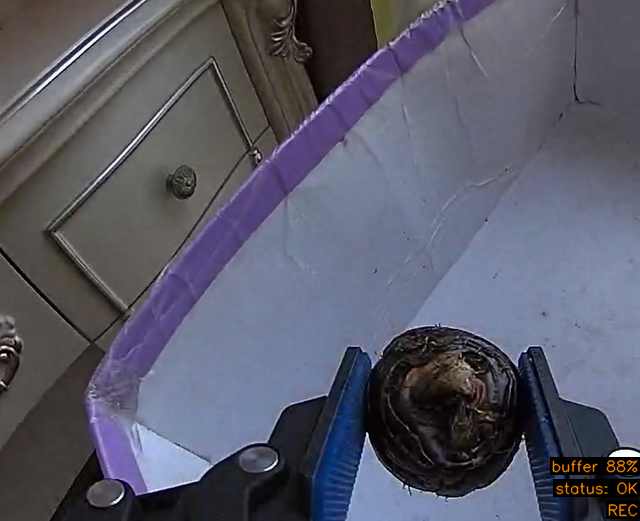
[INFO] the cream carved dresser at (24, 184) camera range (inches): 12.6
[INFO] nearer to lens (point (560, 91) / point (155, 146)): point (560, 91)
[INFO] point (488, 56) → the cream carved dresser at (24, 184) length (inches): 12.1
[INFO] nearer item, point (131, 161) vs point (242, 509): point (242, 509)
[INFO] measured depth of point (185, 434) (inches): 5.9
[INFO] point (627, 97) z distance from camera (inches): 10.3
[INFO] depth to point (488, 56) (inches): 8.3
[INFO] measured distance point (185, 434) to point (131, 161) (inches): 11.6
